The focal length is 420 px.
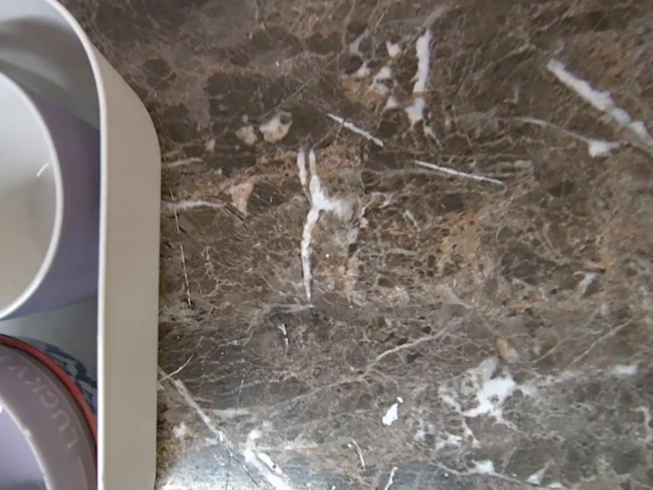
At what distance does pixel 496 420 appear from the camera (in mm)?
214

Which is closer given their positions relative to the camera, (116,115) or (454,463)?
(116,115)

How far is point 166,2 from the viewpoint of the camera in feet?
0.711

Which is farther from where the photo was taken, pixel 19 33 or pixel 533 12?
pixel 533 12

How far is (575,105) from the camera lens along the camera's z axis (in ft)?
0.712

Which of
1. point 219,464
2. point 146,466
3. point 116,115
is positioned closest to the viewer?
point 116,115

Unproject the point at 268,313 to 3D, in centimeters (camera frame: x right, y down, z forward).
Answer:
(-3.1, 3.4, 21.4)

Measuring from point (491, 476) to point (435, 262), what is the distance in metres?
0.101

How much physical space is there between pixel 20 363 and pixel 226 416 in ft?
0.353

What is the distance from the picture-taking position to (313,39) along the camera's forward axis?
21.7 centimetres

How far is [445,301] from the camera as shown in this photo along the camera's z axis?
0.215m

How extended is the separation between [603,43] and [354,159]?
4.40 inches

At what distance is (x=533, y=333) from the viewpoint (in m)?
0.215

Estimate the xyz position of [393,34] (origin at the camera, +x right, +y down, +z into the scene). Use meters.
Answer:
(0.028, -0.092, 0.217)

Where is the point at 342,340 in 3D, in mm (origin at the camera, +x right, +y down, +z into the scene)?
(6, 46, 214)

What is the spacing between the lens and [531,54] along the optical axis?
0.713ft

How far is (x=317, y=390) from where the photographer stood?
0.699 ft

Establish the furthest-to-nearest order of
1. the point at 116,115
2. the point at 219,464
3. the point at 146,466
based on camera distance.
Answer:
the point at 219,464
the point at 146,466
the point at 116,115

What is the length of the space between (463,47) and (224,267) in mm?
148

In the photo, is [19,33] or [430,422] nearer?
[19,33]

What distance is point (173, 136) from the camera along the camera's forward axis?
0.215 metres

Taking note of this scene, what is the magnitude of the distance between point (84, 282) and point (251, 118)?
0.113 metres

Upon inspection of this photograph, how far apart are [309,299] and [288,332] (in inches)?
0.78
